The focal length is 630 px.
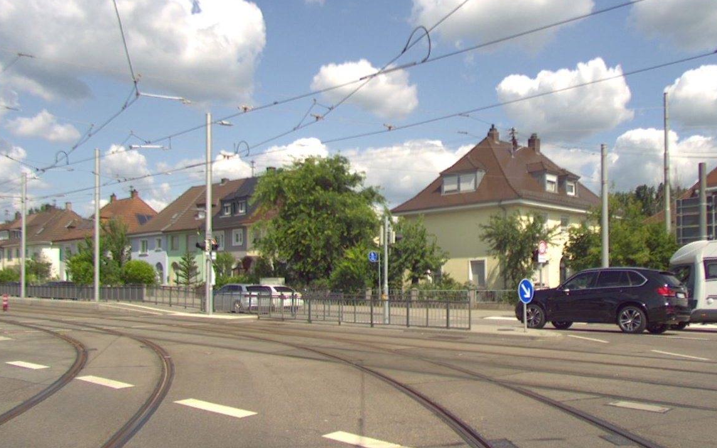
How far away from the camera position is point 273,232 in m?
42.2

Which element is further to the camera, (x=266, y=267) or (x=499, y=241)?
(x=266, y=267)

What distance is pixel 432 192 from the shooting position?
42.1 meters

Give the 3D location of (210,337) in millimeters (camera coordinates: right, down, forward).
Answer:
(-3828, 2868, 16256)

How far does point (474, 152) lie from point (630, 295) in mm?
26678

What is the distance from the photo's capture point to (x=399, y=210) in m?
42.7

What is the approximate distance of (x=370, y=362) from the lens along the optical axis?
1084 centimetres

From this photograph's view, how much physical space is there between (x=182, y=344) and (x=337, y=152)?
28907 mm

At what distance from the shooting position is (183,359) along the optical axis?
1162 cm

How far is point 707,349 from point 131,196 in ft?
236

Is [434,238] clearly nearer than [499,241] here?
No

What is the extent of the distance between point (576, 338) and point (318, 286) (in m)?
26.5

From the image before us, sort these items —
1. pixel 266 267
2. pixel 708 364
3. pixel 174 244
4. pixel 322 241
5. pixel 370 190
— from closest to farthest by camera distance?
pixel 708 364 → pixel 322 241 → pixel 266 267 → pixel 370 190 → pixel 174 244

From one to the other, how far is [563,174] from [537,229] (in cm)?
1080

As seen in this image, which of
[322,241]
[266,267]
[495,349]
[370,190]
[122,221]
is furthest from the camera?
[122,221]

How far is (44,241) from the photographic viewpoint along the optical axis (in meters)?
81.9

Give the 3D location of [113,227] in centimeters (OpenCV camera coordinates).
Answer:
(-2526, 41, 6634)

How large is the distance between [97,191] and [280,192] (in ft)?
37.7

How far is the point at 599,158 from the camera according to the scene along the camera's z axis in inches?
1118

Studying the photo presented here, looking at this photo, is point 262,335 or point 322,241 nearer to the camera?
point 262,335

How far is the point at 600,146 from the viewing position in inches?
1117

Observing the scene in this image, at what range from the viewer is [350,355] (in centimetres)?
1183

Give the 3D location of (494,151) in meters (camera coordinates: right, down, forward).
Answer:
(8.89, -4.56, 40.94)
